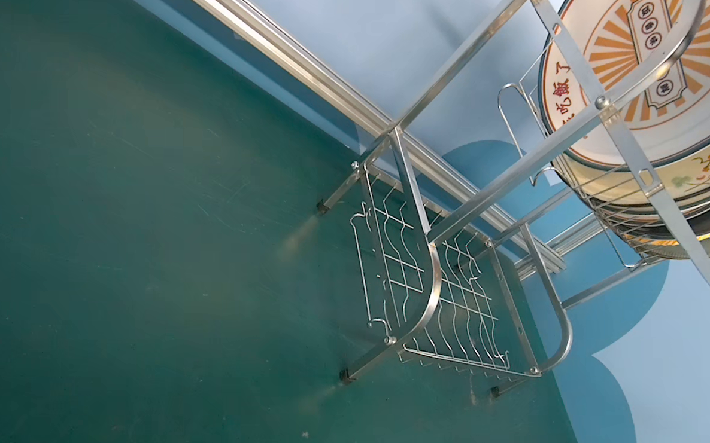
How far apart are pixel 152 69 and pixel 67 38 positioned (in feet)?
0.227

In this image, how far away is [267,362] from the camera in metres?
0.367

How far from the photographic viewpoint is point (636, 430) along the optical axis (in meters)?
0.650

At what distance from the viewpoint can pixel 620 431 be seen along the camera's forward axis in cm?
66.8

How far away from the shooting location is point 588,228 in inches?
33.52

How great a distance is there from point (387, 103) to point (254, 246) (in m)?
0.338

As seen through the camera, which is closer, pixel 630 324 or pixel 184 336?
pixel 184 336

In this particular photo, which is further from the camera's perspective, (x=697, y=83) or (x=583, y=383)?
(x=583, y=383)

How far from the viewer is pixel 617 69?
0.378 meters

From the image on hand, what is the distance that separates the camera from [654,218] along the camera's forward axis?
34.6cm

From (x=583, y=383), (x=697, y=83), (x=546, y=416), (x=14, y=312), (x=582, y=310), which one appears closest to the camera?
(x=14, y=312)

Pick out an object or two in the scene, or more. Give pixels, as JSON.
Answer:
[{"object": "dish rack", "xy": [436, 297]}]

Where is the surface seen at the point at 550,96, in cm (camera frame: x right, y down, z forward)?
(19.3, -11.2, 39.6)

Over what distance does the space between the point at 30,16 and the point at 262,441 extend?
1.321ft

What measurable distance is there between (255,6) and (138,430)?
0.435 m

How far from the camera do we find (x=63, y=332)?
289 millimetres

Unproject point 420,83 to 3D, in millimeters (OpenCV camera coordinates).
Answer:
(104, -189, 643)

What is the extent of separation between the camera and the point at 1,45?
39.0cm
